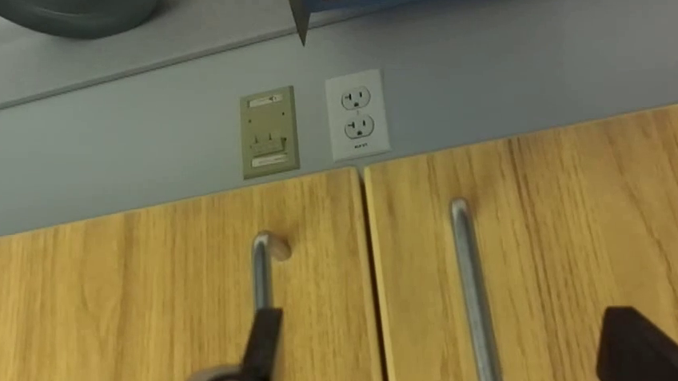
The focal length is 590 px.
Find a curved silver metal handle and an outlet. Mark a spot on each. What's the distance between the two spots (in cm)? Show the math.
Curved silver metal handle: pixel (472, 287), depth ≈ 20.3 cm
Outlet: pixel (356, 103), depth ≈ 68.0 cm
Difference across the image ≈ 18.8 cm
Depth difference = 68.0 − 20.3 = 47.7 cm
Straight-line distance = √(difference across the image² + depth difference²) = √(18.8² + 47.7²) = 51.3 cm
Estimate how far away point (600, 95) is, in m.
0.610
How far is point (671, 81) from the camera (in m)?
0.595
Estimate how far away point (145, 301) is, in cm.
27.0
